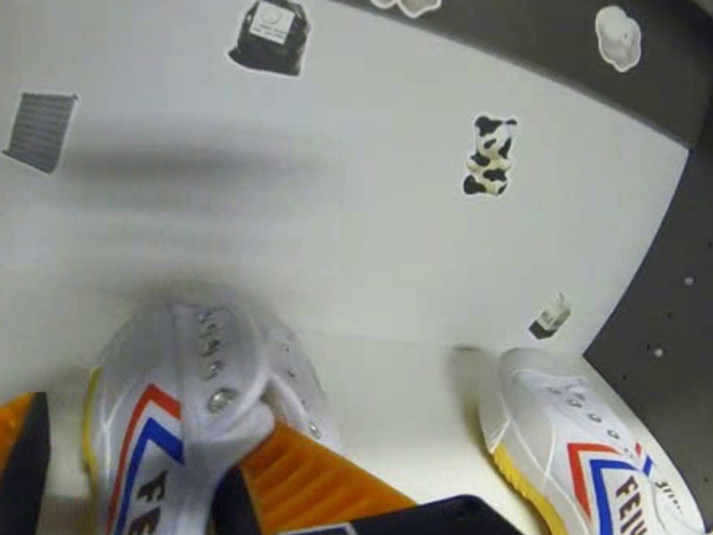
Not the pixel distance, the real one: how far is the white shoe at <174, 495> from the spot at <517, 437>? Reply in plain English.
Close to 20.1 centimetres.
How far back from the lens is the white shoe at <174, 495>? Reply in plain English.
Maybe 10.5 centimetres.
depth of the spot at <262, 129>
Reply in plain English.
It's 25.3 centimetres away.
